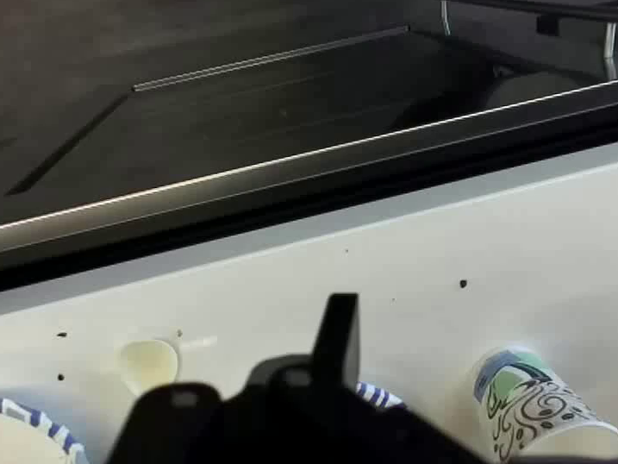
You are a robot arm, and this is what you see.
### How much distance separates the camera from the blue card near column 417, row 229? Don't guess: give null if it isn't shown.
null

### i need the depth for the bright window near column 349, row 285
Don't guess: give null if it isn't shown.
null

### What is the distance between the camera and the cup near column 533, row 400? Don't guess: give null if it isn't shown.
Maybe 384 millimetres.

